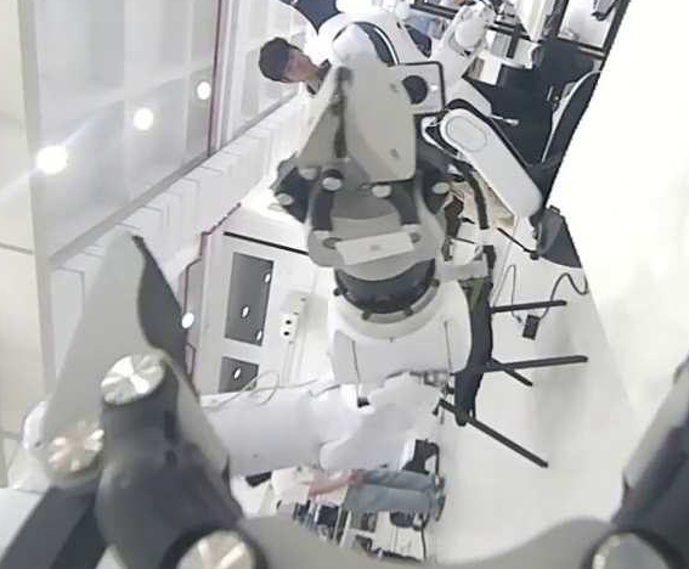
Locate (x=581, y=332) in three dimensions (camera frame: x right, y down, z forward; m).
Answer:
(1.037, 0.199, 2.230)

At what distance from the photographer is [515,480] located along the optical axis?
2.729 m

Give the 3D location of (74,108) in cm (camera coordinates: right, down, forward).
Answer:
(-213.1, -148.2, 480.5)

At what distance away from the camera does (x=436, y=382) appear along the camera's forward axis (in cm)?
40.8

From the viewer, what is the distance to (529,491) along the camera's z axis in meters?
2.508

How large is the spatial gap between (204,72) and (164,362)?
6.389 m

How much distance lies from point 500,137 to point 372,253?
5.907 feet

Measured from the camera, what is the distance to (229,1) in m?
5.587

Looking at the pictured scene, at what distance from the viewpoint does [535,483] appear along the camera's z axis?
2.468 metres

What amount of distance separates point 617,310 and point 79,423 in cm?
39.5

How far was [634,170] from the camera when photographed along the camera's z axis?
0.420 meters

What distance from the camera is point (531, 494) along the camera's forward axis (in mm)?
2474

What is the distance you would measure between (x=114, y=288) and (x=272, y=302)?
605.5 centimetres

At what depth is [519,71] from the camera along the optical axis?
8.752 feet

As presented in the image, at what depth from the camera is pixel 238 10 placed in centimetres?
569.4

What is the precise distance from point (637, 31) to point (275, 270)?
5.685 m

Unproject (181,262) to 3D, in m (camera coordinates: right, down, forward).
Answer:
(-1.548, -0.281, 6.045)
